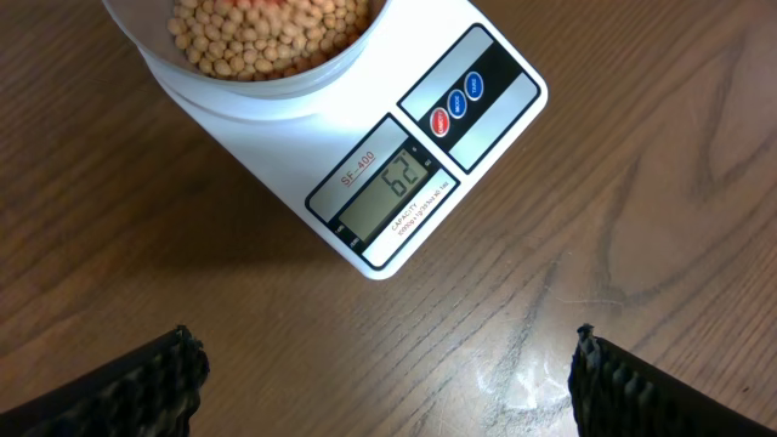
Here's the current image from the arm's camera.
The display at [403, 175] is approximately 0.7 inches in width.
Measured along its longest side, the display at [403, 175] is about 2.0 inches.
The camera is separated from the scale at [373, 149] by 8.3 inches.
